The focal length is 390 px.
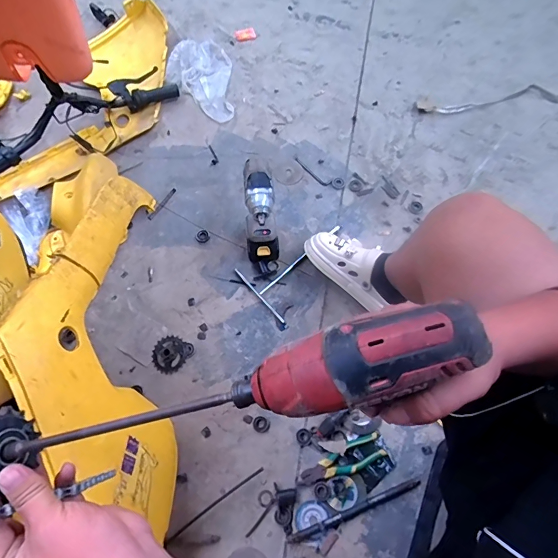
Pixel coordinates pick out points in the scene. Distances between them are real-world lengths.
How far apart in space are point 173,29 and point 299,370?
160.5cm

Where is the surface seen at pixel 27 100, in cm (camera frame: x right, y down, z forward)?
(-83.4, -59.0, 129.3)

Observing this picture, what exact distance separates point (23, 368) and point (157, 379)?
1.223 ft

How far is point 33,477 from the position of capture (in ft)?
1.026

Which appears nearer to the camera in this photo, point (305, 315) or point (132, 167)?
point (305, 315)

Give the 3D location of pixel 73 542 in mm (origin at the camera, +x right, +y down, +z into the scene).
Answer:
(-150, 193, 286)

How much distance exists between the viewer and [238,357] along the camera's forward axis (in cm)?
95.6

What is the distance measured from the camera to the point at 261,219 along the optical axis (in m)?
0.822

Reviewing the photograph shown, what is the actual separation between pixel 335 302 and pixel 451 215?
60.1cm

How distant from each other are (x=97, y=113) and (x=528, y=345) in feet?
4.245

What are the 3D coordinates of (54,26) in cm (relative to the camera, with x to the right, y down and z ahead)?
(-51.0, -57.5, 88.8)

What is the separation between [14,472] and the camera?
0.306 meters

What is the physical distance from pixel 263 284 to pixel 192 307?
7.54 inches

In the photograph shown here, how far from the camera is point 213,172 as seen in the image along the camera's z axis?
116.8cm

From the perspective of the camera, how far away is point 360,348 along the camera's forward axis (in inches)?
9.09

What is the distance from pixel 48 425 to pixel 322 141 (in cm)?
105.3

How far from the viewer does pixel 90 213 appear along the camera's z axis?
81.6cm

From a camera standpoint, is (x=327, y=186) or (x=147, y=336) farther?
(x=327, y=186)

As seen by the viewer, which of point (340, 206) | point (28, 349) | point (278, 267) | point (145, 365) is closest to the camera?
point (28, 349)

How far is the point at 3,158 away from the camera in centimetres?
112.1

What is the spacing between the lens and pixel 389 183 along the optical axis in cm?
119.6

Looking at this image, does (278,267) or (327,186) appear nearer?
(278,267)

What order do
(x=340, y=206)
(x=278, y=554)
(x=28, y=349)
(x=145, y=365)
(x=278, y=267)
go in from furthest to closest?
(x=340, y=206) → (x=278, y=267) → (x=145, y=365) → (x=278, y=554) → (x=28, y=349)
